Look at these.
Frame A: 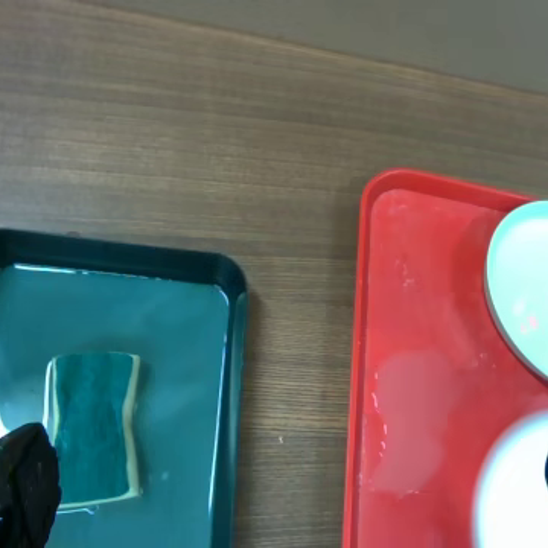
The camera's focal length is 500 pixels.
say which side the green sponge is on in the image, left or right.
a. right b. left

b. left

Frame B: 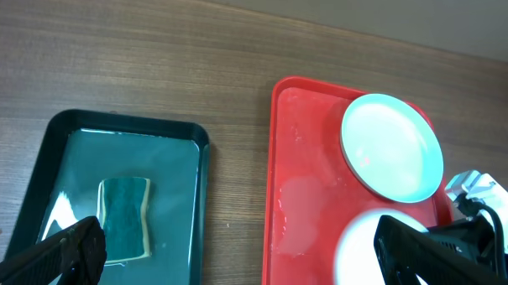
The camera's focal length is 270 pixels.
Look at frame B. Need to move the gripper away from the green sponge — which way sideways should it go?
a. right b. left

a. right

